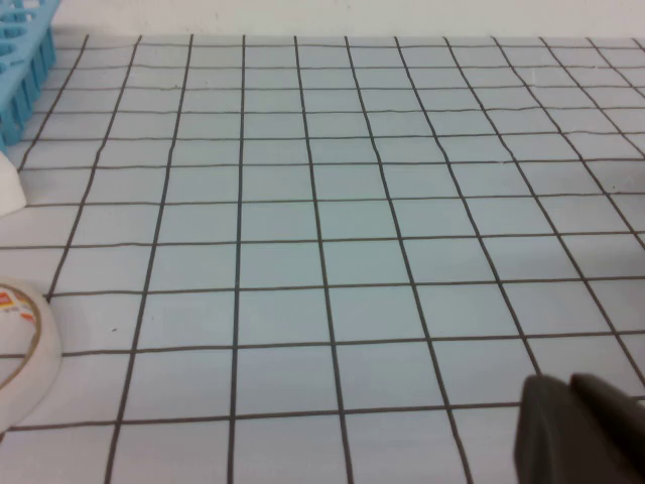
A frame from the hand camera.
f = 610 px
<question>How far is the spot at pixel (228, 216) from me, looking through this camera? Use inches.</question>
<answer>13.4 in</answer>
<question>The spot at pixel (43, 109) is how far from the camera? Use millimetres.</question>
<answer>414 mm</answer>
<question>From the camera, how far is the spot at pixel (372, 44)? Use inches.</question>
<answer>20.4 in</answer>
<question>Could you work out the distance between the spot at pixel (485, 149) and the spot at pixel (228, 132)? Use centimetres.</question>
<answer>17.1 cm</answer>
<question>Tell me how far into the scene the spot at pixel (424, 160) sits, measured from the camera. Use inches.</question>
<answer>15.5 in</answer>
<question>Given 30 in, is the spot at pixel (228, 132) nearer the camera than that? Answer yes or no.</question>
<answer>yes</answer>
